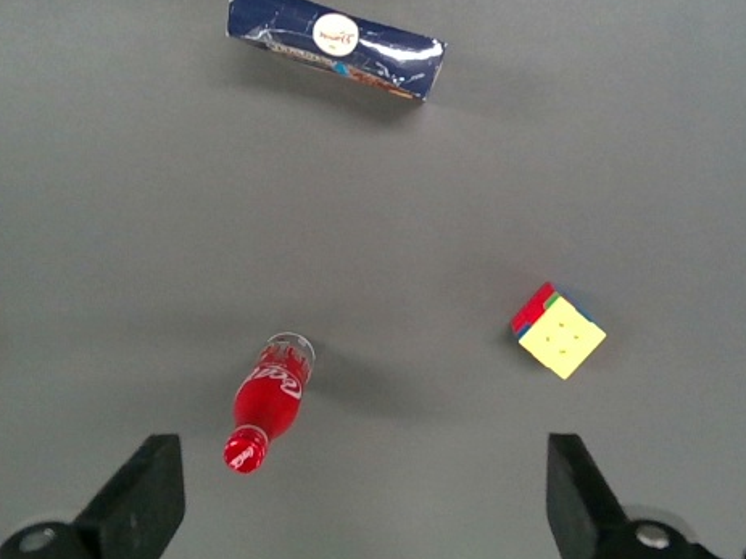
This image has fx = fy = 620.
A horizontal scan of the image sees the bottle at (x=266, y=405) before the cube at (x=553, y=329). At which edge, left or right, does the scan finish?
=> Right.
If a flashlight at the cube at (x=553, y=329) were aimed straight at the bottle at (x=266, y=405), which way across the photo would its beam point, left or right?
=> Left.
